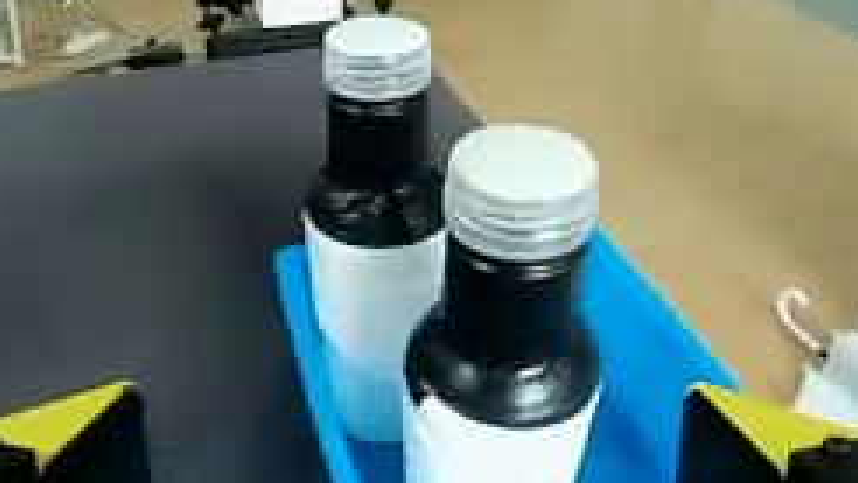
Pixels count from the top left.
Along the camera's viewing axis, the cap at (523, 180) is 186 mm out.
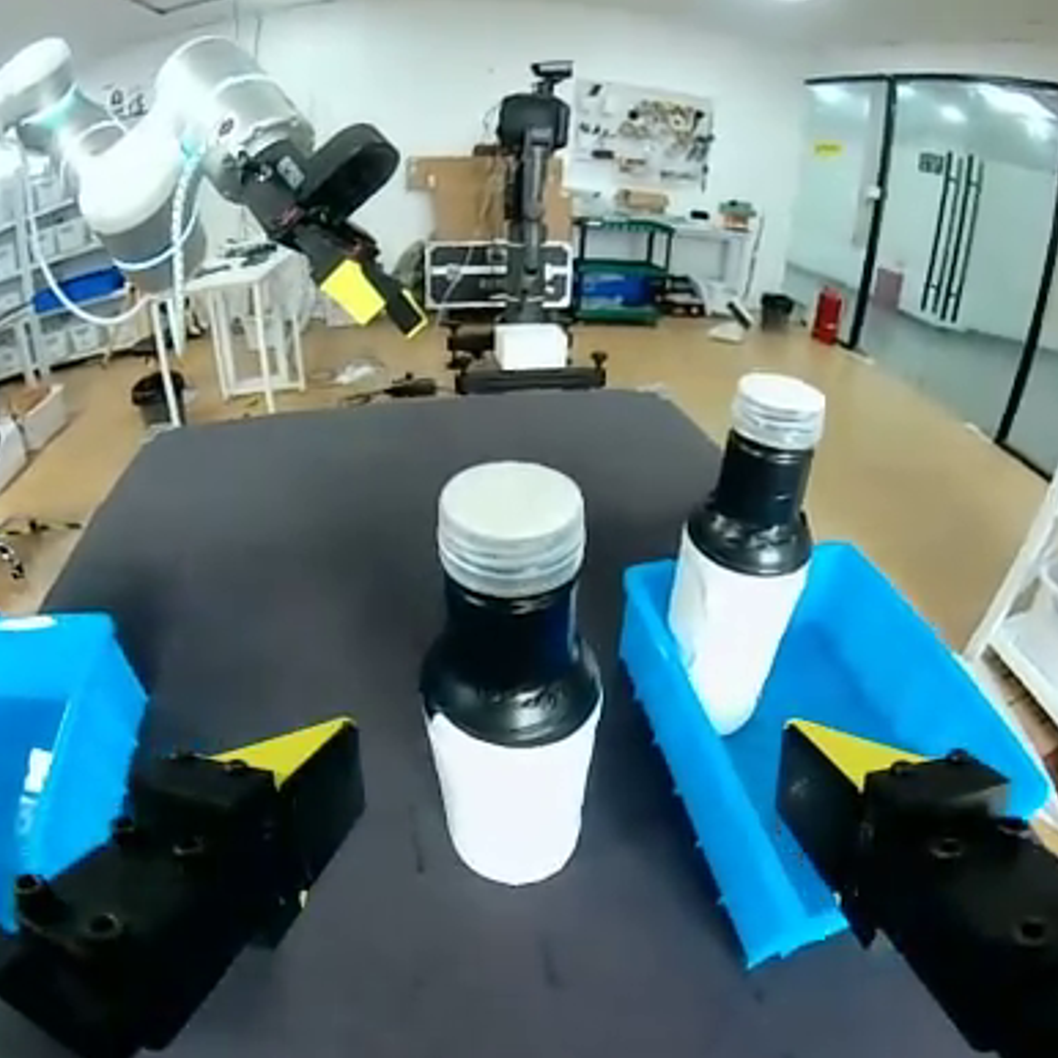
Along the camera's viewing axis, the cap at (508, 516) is 146 mm out.
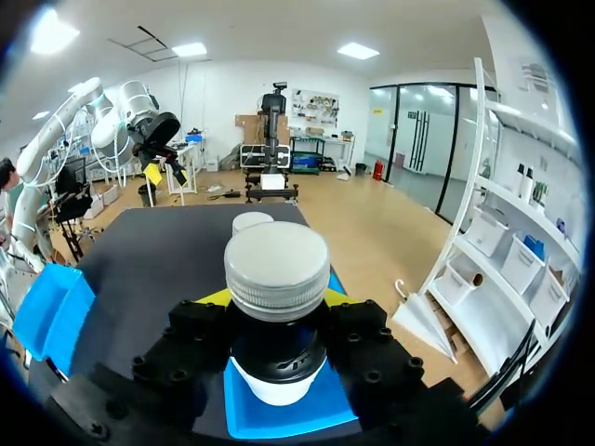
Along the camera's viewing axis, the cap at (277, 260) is 74 mm out.
